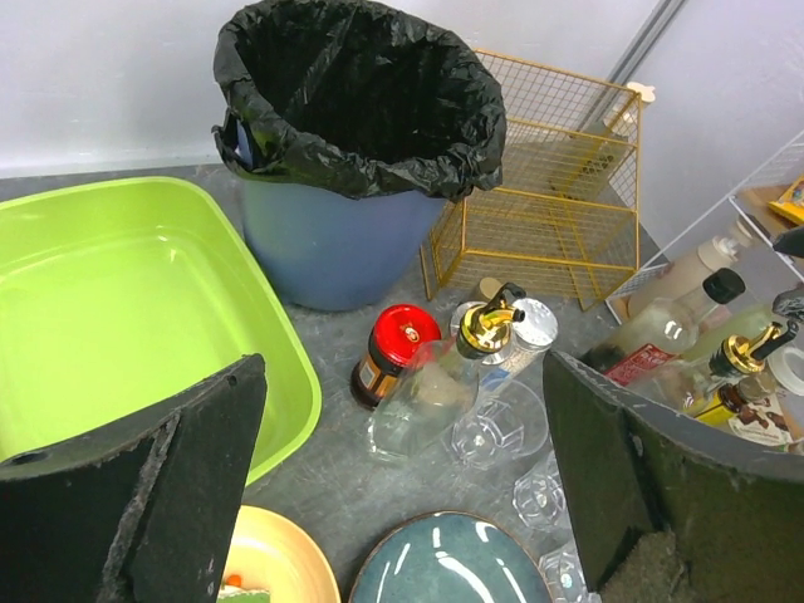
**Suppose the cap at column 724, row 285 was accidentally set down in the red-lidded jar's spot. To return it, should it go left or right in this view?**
right

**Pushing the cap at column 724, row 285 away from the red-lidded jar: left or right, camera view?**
right

